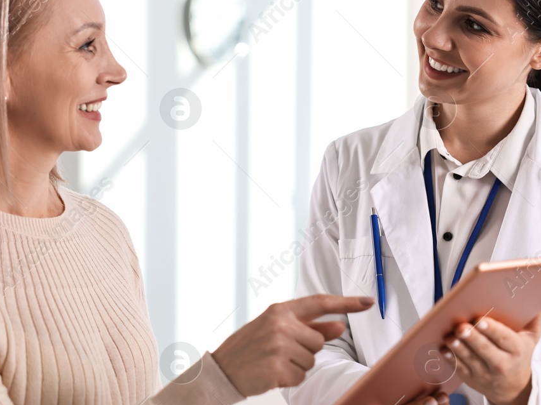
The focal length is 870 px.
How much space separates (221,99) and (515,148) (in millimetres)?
2273

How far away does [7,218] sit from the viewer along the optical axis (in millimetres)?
1121

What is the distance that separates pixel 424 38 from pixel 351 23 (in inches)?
103

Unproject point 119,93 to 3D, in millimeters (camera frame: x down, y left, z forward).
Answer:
(-390, 541, 3165)

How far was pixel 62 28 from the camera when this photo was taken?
1115 millimetres

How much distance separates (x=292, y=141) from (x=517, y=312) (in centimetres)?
284

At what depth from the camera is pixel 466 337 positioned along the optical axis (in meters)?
1.03

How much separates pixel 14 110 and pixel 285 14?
281 centimetres

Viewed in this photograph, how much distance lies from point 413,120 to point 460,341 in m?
0.57

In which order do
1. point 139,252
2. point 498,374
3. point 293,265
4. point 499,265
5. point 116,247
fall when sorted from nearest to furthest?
point 499,265, point 498,374, point 116,247, point 139,252, point 293,265

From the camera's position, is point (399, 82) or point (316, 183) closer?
point (316, 183)

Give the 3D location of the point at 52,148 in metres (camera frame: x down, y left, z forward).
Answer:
(-0.07, 0.28, 1.15)

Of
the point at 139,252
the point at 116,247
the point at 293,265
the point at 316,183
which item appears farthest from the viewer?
the point at 293,265

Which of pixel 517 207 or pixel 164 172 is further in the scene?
pixel 164 172

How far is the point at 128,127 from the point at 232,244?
2.40ft

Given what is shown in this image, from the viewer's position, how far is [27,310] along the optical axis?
107cm

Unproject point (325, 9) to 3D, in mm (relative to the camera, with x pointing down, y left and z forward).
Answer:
(-865, -249, 3924)

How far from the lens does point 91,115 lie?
1164 mm

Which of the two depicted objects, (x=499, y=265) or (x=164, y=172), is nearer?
(x=499, y=265)

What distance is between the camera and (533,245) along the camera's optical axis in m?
1.34

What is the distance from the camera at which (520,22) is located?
140 centimetres

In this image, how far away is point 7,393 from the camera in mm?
1016

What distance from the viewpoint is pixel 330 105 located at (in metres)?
3.98
